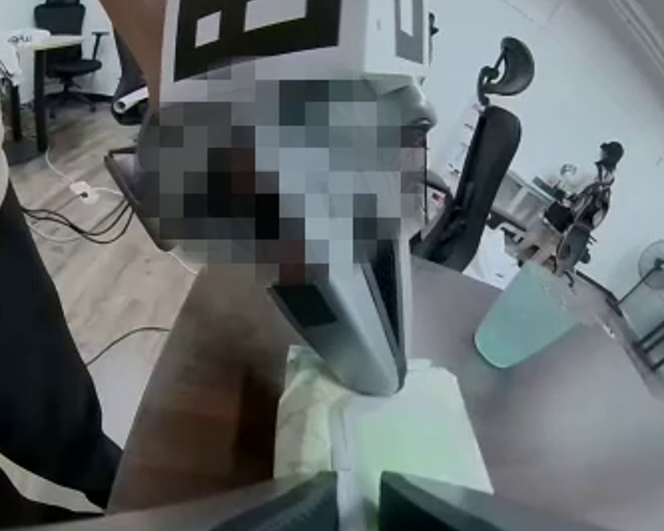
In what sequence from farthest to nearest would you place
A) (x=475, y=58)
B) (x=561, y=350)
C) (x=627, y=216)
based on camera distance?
(x=627, y=216) → (x=475, y=58) → (x=561, y=350)

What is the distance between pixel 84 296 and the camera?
1.030 meters

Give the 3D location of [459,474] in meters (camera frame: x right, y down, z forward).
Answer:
(0.061, 0.099, 0.114)

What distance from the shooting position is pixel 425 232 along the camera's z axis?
116.6 centimetres

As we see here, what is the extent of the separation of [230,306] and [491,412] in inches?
9.61

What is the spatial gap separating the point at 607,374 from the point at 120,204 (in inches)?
81.71

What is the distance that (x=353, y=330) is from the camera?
0.373 feet

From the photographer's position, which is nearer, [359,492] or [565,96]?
[359,492]

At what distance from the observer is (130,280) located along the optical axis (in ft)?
3.829

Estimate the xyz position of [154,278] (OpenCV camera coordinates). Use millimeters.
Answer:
(-766, 34, 1219)

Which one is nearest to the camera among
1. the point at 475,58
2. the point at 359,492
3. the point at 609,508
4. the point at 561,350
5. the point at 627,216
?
the point at 359,492

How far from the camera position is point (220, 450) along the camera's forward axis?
0.142 meters

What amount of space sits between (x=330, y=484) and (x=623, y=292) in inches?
238.64

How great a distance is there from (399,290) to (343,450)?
77 mm

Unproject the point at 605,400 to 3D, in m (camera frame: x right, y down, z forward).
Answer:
(0.391, 0.176, 0.300)

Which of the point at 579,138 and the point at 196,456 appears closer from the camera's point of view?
the point at 196,456

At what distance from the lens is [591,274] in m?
3.650

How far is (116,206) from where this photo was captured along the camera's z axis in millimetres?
1512

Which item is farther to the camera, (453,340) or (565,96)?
(565,96)

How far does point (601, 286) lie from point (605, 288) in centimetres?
9.5

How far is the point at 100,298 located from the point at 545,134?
3.984 metres

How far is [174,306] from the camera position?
1.145 metres

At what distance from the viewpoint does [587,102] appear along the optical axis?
253.8cm
